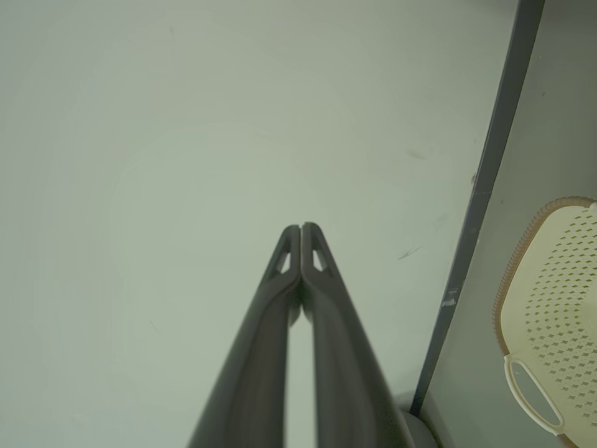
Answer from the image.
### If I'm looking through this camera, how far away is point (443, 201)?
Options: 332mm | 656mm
656mm

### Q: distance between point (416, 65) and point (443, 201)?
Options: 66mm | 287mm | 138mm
287mm

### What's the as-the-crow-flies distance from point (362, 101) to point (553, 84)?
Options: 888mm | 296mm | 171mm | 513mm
296mm

